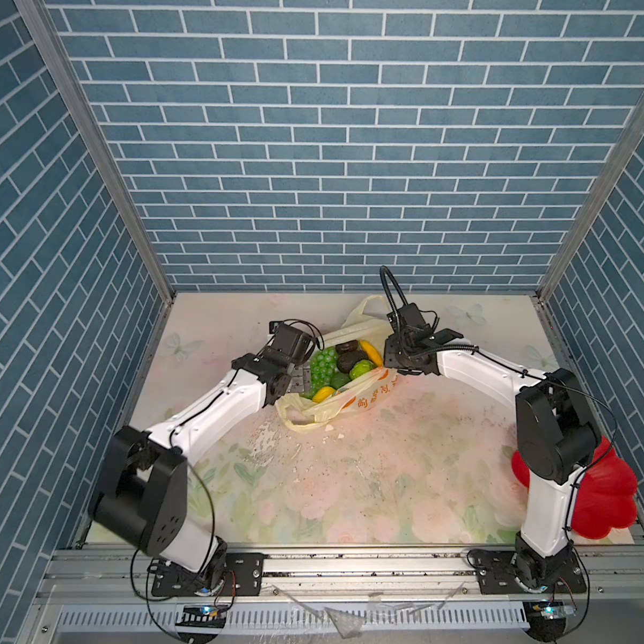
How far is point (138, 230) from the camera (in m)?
1.067
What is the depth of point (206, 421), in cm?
50.5
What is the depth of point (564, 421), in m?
0.546
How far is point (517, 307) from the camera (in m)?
1.225
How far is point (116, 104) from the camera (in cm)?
84.4
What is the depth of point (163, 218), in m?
1.058
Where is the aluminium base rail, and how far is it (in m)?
(331, 592), 0.745 m
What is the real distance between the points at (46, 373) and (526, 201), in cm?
115.8
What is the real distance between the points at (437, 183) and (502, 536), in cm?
80.8
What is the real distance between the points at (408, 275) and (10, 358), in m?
0.973
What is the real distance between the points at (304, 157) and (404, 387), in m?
0.617
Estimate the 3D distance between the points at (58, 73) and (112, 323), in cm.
52.9
